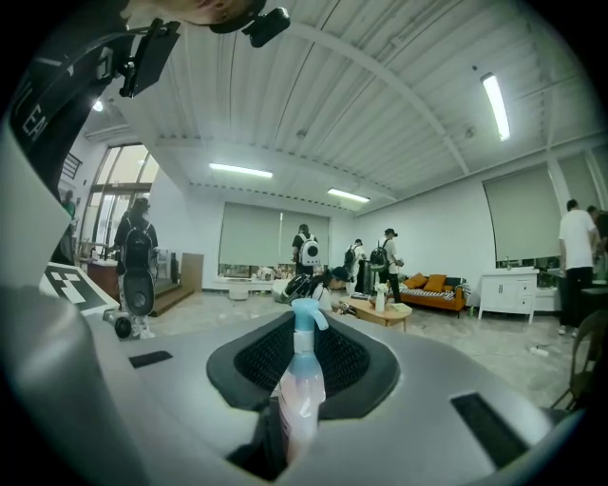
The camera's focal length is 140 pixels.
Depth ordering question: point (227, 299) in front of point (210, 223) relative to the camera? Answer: yes
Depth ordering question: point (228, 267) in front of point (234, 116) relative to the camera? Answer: no
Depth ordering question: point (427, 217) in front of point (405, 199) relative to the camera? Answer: yes
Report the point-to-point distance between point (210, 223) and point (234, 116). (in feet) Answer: about 9.4ft
